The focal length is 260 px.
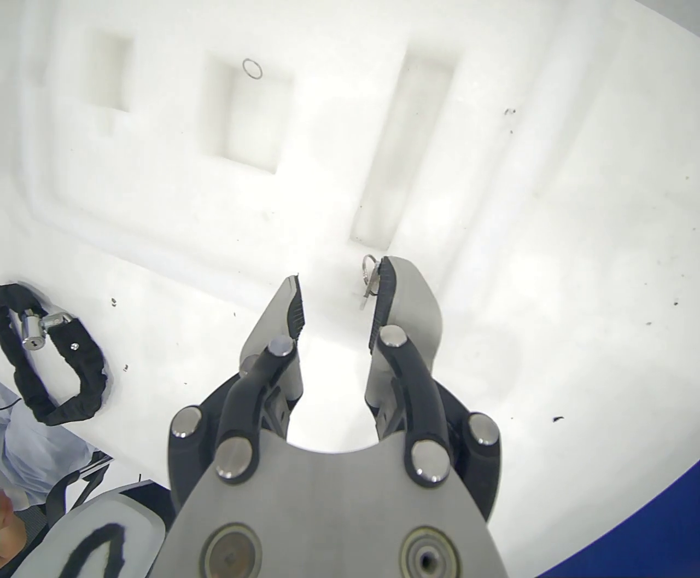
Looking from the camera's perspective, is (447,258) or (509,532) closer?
(447,258)

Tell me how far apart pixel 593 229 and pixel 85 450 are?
1.10 meters

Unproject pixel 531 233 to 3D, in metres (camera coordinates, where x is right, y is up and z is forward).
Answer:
(0.112, 0.026, 0.152)

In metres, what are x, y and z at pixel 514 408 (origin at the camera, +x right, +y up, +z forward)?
(0.130, -0.100, 0.192)

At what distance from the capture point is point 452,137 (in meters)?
0.12

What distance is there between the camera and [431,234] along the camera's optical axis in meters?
0.15

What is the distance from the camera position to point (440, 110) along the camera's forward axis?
12.0 cm

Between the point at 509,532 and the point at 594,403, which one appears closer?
the point at 594,403

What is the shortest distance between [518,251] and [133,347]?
0.35 meters

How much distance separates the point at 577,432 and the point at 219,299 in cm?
30.5

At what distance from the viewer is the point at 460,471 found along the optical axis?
61mm

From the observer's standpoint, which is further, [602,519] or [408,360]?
[602,519]

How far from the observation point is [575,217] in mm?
144

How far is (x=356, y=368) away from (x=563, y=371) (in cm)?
14.9

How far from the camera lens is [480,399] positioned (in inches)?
7.73

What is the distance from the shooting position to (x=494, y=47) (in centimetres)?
10.6

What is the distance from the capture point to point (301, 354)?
8.53 inches

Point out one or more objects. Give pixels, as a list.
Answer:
- thin loose ring [251, 69]
- white foam block [164, 180]
- small silver key [371, 283]
